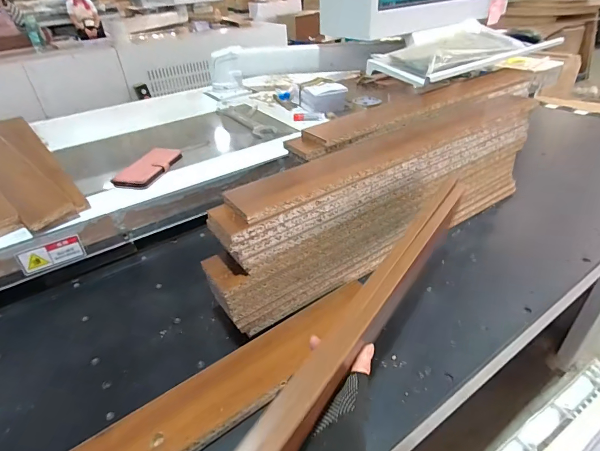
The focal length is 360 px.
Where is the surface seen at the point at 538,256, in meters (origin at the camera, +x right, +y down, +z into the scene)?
(0.472, 0.061, 0.720)

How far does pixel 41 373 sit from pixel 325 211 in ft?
1.605

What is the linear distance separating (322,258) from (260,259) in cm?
11.6

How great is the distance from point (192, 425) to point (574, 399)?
78.1 centimetres

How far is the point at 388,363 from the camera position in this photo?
53.2 cm

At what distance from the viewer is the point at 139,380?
1.744 ft

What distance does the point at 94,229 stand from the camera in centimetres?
69.6

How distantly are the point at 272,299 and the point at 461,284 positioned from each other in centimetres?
35.1

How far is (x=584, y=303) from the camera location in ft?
4.341

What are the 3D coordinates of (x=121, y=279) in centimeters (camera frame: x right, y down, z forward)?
(-35.2, 10.6, 71.9)

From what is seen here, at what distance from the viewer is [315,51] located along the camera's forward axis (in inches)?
50.59

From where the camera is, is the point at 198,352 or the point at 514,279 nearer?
the point at 198,352

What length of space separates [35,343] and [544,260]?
0.917 metres

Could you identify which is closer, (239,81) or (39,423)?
(39,423)

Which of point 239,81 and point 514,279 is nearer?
point 514,279

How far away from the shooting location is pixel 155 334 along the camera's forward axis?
59.6 centimetres

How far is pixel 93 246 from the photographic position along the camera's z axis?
0.710 metres

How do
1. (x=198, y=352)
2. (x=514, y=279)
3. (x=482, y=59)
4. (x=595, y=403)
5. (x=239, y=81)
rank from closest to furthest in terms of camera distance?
(x=198, y=352), (x=514, y=279), (x=595, y=403), (x=482, y=59), (x=239, y=81)

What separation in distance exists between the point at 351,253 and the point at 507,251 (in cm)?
35.3

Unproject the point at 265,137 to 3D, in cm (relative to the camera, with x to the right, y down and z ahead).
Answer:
(-9.0, -23.3, 96.2)

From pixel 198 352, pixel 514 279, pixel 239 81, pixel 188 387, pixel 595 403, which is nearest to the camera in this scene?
pixel 188 387

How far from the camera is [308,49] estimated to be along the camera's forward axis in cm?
128.2

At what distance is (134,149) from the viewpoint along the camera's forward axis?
1055 mm
